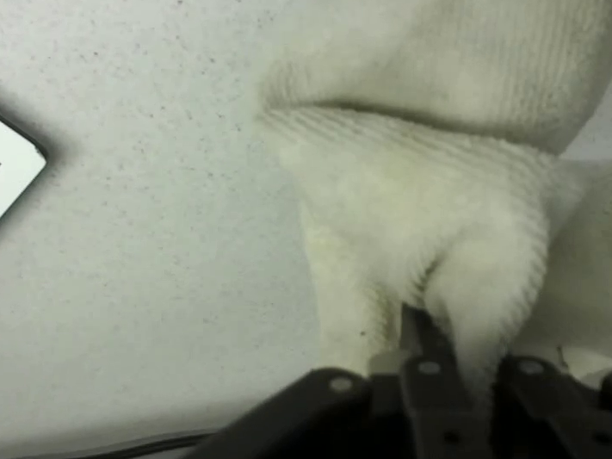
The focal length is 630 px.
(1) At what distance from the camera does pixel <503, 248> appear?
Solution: The camera is 14 centimetres from pixel <503, 248>.
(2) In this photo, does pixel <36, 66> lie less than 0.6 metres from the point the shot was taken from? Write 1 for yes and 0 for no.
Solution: 1
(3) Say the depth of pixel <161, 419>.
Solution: 58 centimetres.
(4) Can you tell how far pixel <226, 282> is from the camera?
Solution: 47 centimetres or so.
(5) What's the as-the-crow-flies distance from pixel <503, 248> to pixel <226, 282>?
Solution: roughly 34 centimetres
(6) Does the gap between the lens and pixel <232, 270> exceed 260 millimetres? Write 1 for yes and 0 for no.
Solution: 1
